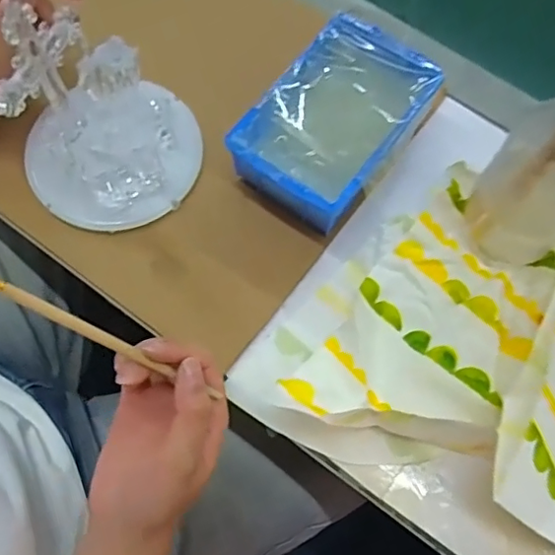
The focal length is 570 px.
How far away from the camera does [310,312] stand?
411mm

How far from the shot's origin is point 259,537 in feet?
1.614

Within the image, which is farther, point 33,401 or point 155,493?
point 33,401

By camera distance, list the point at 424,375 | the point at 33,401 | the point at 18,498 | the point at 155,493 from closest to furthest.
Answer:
the point at 155,493 → the point at 18,498 → the point at 424,375 → the point at 33,401

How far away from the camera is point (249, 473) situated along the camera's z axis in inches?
19.21

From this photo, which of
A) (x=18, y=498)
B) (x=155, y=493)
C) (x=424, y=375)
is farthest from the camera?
(x=424, y=375)

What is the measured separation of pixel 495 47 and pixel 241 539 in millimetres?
591

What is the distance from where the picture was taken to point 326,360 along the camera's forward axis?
38.5cm

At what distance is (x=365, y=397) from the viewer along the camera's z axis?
37.5 cm

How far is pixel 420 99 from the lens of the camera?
41.0cm

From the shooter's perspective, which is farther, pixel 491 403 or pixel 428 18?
pixel 428 18

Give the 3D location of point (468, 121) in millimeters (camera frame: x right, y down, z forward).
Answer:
(156, -126, 465)

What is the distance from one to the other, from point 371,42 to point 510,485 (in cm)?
31.5

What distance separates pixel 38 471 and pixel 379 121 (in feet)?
1.167

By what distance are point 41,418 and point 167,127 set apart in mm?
246

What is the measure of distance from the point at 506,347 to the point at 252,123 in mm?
237

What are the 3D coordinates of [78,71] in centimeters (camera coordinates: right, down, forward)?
(-13.9, -14.4, 41.3)

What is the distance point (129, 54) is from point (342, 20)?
0.513 ft

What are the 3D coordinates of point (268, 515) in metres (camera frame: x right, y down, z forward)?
(-0.008, 0.211, 0.495)

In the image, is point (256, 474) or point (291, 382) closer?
point (291, 382)

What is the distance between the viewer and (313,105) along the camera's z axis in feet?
1.366

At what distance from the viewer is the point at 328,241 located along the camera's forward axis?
0.428 m

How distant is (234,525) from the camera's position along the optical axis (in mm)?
476
